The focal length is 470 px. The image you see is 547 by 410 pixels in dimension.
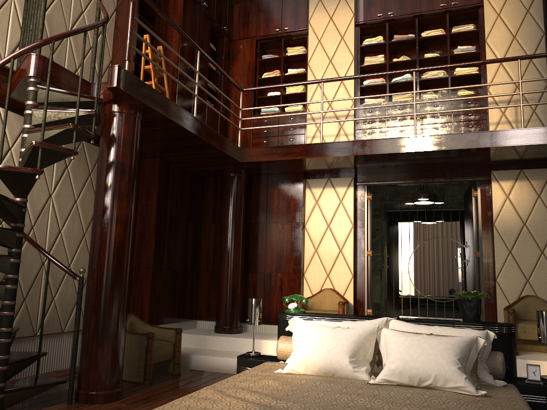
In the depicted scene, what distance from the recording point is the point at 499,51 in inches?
210

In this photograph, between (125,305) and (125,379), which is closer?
(125,305)

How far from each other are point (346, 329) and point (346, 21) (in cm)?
459

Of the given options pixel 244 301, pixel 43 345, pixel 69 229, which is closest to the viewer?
pixel 43 345

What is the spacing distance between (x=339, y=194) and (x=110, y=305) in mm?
3113

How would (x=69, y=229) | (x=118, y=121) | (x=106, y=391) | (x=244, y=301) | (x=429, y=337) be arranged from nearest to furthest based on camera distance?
1. (x=429, y=337)
2. (x=106, y=391)
3. (x=118, y=121)
4. (x=69, y=229)
5. (x=244, y=301)

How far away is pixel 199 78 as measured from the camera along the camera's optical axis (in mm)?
5770

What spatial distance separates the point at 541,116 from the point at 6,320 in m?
5.28

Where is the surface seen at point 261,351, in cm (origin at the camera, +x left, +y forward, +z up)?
(13, 493, -153)

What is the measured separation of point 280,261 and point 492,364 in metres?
3.22

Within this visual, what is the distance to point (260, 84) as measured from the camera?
6.52m

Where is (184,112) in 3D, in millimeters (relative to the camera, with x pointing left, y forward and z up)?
(794, 4203, 818)

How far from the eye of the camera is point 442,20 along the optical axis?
587cm

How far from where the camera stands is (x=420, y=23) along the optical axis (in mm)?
5958

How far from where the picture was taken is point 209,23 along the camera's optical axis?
19.9 feet

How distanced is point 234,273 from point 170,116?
219 centimetres

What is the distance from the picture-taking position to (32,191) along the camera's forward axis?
12.8 feet

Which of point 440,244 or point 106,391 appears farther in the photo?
point 440,244

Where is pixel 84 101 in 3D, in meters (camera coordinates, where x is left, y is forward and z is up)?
(1.37, 3.43, 0.75)

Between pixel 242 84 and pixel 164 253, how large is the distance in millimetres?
2598

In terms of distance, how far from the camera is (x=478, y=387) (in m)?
2.35

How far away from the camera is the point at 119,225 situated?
353 cm

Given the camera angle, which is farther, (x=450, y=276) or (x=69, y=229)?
(x=450, y=276)
